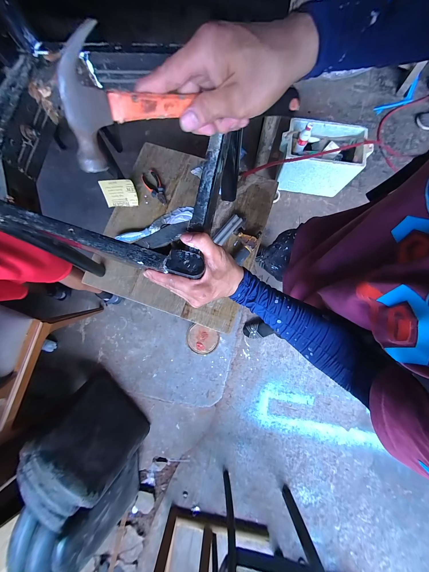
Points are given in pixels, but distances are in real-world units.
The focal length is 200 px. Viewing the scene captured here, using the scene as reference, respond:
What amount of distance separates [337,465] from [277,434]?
0.391 meters

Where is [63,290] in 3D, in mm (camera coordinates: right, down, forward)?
(-858, 25, 1164)

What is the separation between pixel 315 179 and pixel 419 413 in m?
1.279

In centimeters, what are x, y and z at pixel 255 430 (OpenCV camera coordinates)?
(24.3, 87.0, 123.0)

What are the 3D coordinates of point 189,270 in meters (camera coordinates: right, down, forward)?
(-0.035, -0.021, 0.284)

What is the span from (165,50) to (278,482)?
73.05 inches

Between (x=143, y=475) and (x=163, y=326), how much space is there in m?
0.886

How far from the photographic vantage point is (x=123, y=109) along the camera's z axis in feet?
0.649

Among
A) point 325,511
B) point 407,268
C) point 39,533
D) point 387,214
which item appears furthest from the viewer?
point 325,511

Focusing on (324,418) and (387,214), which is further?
(324,418)

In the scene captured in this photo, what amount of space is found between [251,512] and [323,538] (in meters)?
0.455

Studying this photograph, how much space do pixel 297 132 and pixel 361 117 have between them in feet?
2.476

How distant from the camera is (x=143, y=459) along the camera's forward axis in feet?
3.774

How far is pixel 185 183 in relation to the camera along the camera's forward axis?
0.781 m

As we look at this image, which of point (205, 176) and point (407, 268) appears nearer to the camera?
point (407, 268)

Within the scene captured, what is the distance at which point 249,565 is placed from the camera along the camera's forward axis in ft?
2.711

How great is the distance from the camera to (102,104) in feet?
0.617

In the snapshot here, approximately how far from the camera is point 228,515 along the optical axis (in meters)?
1.123

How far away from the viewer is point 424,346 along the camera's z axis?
16.9 cm

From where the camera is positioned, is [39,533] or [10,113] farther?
[39,533]

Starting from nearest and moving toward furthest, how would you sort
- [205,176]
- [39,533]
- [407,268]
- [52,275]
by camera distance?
[407,268] < [205,176] < [52,275] < [39,533]

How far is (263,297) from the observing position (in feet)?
1.087

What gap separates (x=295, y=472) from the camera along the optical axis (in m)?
1.223
